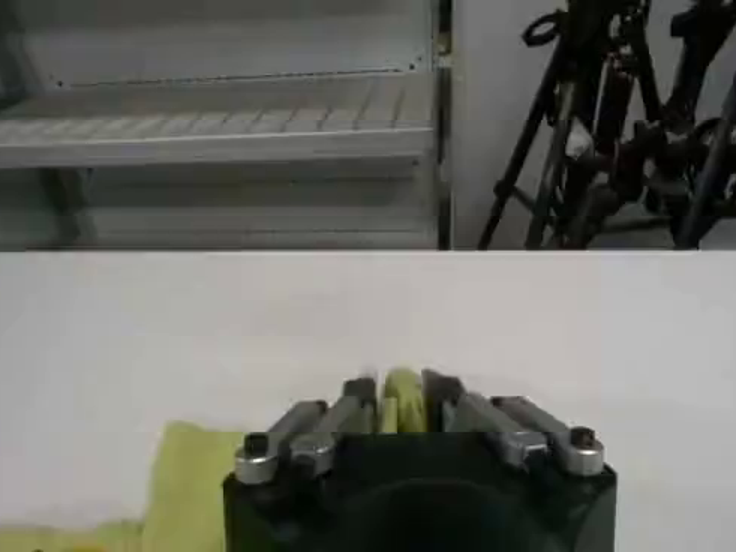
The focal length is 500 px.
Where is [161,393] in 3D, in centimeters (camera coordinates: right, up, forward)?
(-9.5, -5.4, 23.3)

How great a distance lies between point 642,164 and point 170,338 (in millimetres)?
764

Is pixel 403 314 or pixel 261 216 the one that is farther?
pixel 261 216

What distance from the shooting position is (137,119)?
2.996 feet

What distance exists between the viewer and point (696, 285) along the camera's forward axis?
263mm

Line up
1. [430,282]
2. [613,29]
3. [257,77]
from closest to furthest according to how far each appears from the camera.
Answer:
[430,282] → [613,29] → [257,77]

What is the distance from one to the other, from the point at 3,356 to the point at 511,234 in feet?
3.702

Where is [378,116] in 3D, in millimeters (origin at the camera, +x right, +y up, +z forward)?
(18, 258, 808)

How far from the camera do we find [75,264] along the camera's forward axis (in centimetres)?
33.8

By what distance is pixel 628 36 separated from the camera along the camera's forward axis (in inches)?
25.41

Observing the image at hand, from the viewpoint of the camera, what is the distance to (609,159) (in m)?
0.717

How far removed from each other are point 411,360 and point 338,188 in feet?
3.105

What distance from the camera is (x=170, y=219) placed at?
1248mm

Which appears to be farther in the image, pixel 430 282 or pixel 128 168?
pixel 128 168

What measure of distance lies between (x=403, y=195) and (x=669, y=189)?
1.739 ft

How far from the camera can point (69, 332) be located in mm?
278

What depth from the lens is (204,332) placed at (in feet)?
0.875

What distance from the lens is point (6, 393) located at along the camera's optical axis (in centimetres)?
24.1

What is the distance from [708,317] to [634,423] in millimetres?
89

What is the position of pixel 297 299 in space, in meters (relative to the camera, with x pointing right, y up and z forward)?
(-0.040, -0.013, 0.284)

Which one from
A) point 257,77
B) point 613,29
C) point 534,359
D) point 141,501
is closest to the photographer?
point 141,501

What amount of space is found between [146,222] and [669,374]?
1262mm

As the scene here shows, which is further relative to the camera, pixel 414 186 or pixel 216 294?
pixel 414 186
